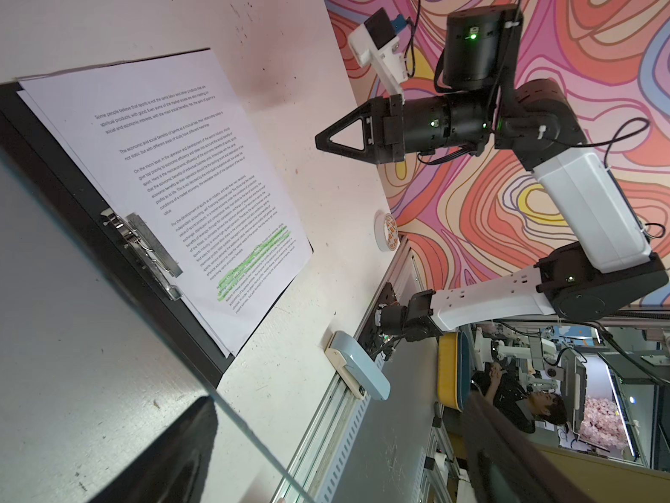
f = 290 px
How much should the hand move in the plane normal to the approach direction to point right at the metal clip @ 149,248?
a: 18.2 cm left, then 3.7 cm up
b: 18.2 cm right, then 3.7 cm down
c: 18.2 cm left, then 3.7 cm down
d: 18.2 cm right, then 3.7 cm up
c
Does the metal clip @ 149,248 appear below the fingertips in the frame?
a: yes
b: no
b
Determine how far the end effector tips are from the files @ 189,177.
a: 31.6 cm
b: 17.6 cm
a
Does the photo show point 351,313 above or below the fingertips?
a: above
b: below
a
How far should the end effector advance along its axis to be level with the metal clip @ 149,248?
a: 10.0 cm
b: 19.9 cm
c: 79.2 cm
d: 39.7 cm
b
